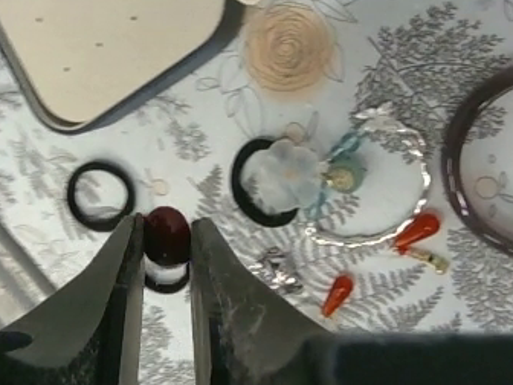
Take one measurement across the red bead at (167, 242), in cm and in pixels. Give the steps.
Physical size ≈ 1.4 cm
Edges: (167, 207), (167, 266)
Apparent size = 266 − 207 = 59 px
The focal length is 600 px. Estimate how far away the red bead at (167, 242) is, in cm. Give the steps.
Distance from the camera = focal length × physical size / apparent size = 600 × 1.4 / 59 = 14.2 cm
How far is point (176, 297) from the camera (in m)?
0.301
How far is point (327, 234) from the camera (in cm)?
26.4
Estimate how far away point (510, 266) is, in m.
0.236
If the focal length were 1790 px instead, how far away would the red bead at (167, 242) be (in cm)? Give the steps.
Distance from the camera = focal length × physical size / apparent size = 1790 × 1.4 / 59 = 42.5 cm
